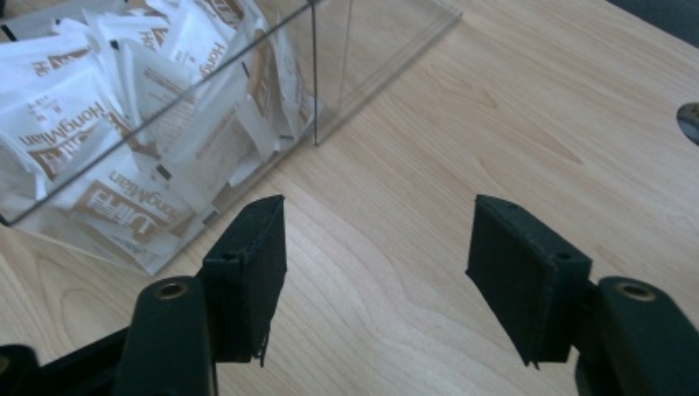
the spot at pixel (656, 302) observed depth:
6.1 centimetres
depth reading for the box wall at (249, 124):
18.7 centimetres
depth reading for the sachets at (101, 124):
15.6 centimetres
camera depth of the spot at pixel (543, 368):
19.5 centimetres
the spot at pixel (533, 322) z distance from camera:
7.4 centimetres
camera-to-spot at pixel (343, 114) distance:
25.5 centimetres
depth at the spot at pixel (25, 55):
17.8 centimetres
